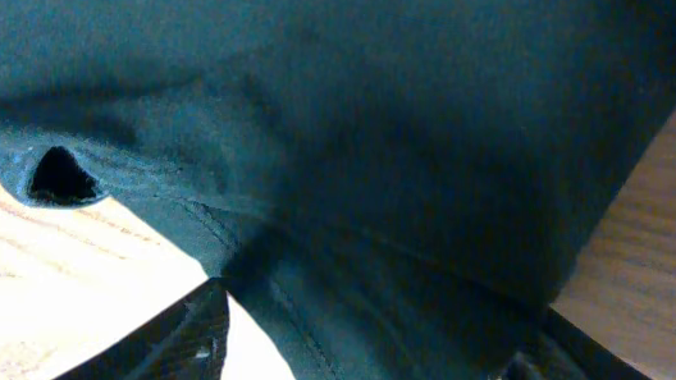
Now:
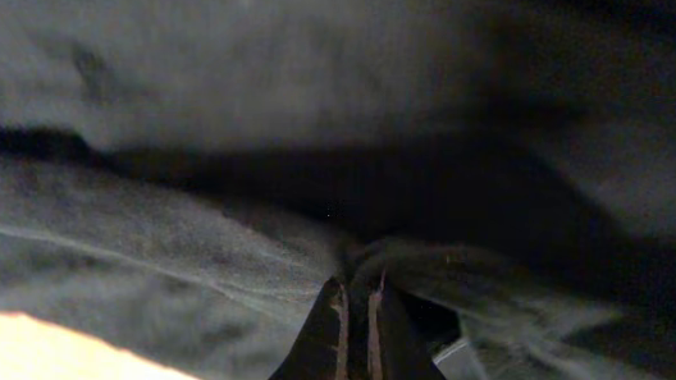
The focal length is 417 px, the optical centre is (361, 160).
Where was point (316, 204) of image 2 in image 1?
out of view
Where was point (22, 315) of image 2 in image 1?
out of view
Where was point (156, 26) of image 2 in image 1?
out of view
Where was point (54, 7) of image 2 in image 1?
out of view
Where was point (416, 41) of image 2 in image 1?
out of view
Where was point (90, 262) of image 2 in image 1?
out of view
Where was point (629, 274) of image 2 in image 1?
out of view
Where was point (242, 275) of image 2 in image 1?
out of view
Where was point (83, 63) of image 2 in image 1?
out of view
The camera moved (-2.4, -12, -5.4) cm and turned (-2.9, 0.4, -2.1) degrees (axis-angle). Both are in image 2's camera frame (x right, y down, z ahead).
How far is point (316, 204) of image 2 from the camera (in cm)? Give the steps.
Same point in image 1: out of view, so can't triangulate
Estimated depth ≈ 13.7 cm
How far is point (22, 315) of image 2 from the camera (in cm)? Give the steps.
Same point in image 1: out of view, so can't triangulate
Estimated depth ≈ 18.1 cm
